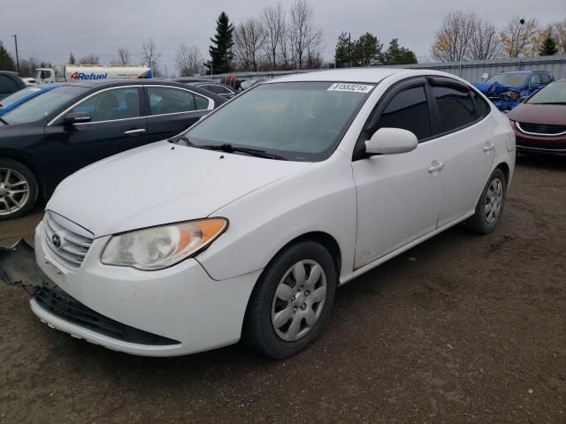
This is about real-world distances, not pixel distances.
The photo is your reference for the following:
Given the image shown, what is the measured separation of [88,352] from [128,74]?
1254 inches

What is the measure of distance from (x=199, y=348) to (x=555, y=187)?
6530 mm

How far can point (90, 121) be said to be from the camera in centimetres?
564

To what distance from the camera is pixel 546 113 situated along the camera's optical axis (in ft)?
28.0

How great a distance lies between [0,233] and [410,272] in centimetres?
413

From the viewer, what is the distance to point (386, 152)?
9.75 ft

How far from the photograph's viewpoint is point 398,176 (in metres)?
3.26

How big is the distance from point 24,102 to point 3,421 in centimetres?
505

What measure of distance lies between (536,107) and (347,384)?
834 centimetres

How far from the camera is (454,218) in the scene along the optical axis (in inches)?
164

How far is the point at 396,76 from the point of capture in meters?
3.55

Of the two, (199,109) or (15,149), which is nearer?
(15,149)

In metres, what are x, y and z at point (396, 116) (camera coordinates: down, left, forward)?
(-0.70, -0.83, 3.42)

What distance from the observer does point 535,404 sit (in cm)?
240

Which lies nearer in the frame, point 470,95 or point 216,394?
point 216,394

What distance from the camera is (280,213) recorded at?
2486mm

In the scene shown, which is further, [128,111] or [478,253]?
[128,111]

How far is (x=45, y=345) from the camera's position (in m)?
2.85

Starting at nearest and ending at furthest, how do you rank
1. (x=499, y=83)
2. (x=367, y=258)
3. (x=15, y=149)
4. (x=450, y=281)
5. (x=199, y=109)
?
(x=367, y=258) → (x=450, y=281) → (x=15, y=149) → (x=199, y=109) → (x=499, y=83)

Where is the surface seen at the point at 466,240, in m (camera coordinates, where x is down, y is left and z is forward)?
(0.29, -1.85, 4.72)

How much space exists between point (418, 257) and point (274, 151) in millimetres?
1991

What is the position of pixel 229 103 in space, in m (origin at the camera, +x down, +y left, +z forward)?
(-0.93, 0.46, 4.03)

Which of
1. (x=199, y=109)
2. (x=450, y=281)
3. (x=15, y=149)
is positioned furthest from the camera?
(x=199, y=109)
